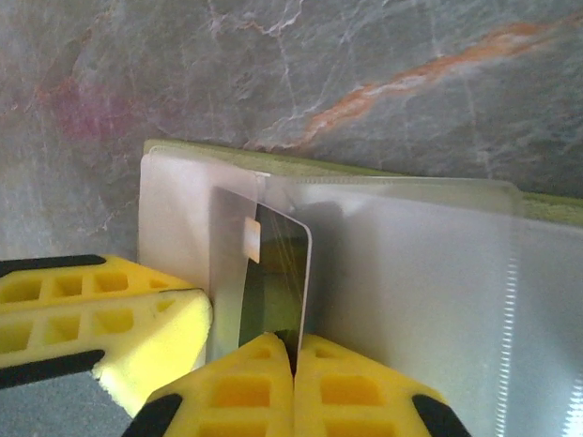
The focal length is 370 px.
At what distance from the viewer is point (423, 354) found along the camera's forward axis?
78 millimetres

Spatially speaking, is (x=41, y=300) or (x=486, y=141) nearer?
(x=486, y=141)

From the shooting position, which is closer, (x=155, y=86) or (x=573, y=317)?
(x=573, y=317)

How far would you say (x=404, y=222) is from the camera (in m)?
0.08

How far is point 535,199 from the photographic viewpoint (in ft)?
0.22

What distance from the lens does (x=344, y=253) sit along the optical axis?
0.290 feet

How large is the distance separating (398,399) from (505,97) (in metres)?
0.06

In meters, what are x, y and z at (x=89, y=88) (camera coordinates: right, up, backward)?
(-0.093, 0.060, -0.168)

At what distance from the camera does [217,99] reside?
0.382ft

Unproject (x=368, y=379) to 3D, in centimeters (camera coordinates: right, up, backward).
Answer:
(1.5, -3.1, -7.0)

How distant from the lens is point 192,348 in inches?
4.53

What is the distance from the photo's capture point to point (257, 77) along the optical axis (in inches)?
4.13

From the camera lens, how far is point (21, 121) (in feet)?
0.75

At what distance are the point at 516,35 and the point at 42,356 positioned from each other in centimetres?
12.3

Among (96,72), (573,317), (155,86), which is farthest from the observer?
(96,72)

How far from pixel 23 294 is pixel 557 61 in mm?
144

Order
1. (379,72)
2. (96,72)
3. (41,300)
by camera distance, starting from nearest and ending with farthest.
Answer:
(379,72) → (41,300) → (96,72)

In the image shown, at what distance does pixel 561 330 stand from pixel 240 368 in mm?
59

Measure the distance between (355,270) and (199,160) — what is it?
65mm

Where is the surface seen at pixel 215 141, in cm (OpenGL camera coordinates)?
(-2.5, 2.5, -11.9)

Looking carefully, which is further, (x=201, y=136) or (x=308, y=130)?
(x=201, y=136)

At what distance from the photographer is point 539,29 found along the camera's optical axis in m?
0.06

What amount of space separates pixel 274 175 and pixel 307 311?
0.124ft
